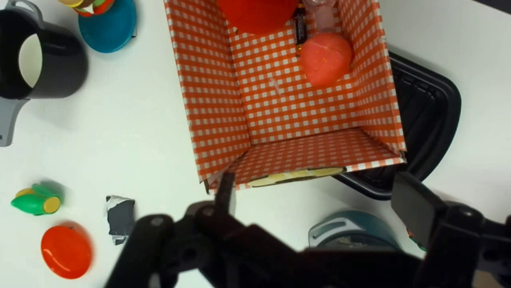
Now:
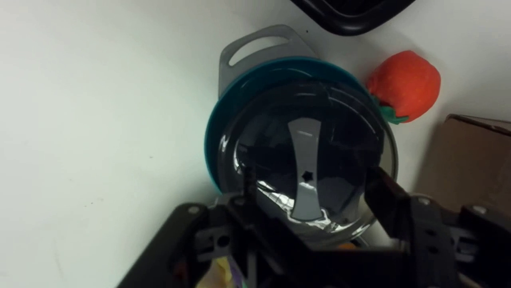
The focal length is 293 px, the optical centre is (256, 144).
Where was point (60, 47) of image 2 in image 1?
hidden
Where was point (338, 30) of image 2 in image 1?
[377, 197]
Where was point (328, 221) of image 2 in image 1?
out of view
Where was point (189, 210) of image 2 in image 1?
on the gripper
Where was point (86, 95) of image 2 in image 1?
hidden
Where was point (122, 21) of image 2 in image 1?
[248, 196]
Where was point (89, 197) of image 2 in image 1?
out of view
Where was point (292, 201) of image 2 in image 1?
out of view
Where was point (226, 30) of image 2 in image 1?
[308, 195]
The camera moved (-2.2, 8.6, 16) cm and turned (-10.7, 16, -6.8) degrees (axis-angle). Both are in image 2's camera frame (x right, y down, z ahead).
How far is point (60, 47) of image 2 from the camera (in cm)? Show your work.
Match in image 1: hidden, so can't triangulate
Estimated depth ~ 23.9 cm
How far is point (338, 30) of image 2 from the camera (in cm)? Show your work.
Match in image 1: (377, 197)
Lens distortion: small
With the camera's turn undone = (377, 197) rotated by (10.7, -16, 6.8) degrees = (284, 148)
Disparity in y = 148 - 30 = 118 px
Pixels from centre = 148 - 144 = 4 px
Depth = (focal length * move down - pixels from centre * move ahead) / disparity = (293 * 8.6 - 4 * 16) / 118 = (2519.8 - 64) / 118 = 2455.8 / 118 = 20.8 cm
